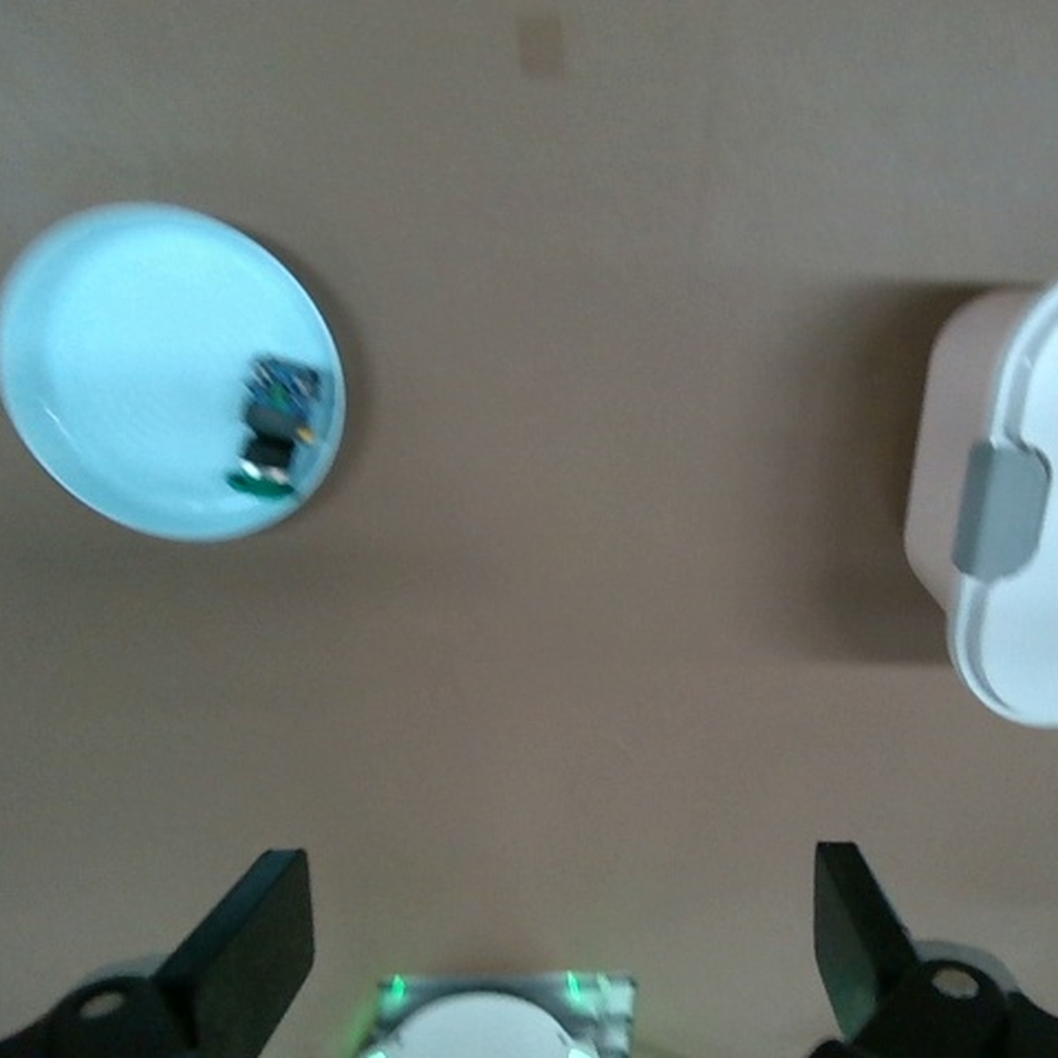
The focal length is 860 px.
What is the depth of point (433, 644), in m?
0.564
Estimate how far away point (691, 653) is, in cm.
58.2
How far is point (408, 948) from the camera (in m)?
0.642
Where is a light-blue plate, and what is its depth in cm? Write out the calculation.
Location: (137, 318)
Edge pixels: (58, 481), (276, 263)
Apparent size = sqrt((276 - 58)^2 + (481 - 263)^2) = 308 px
Real size: about 18.3 cm
Depth = focal length * real size / apparent size = 860 * 18.3 / 308 = 51.1 cm
